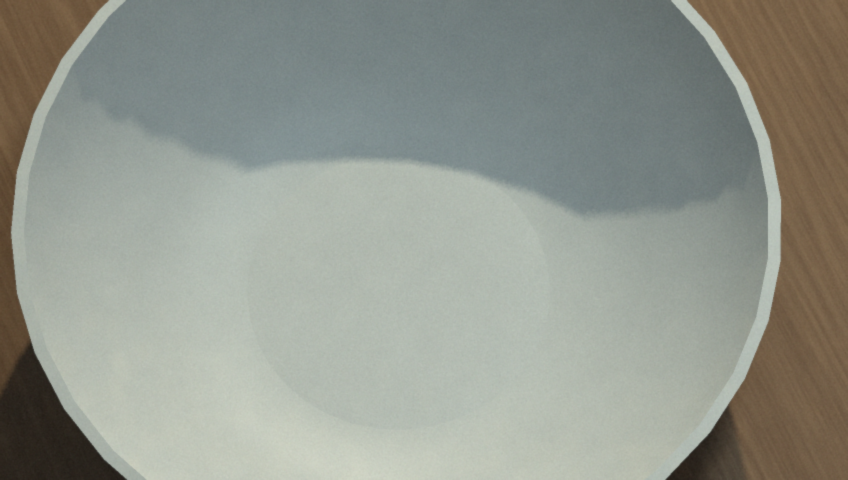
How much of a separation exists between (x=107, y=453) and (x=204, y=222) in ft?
0.294

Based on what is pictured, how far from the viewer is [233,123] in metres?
0.968

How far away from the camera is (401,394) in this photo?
944 millimetres

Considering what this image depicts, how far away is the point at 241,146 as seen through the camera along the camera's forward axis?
0.969 metres

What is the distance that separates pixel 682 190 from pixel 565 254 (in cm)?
3.4

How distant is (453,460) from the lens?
0.936m

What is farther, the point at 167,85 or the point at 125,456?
the point at 167,85

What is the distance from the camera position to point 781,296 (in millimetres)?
959

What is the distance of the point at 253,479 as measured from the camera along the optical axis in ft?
3.032

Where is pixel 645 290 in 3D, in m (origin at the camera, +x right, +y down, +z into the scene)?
(0.054, 0.012, 0.947)

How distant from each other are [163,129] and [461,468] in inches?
4.47

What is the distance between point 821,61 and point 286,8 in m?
0.138

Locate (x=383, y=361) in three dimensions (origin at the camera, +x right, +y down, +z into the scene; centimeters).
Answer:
(-1.0, 3.0, 94.8)

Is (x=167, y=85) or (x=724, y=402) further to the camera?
(x=167, y=85)

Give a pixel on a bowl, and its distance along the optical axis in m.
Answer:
(396, 238), 0.962 m

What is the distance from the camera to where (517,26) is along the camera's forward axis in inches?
38.14

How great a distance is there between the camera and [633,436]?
92.0 cm
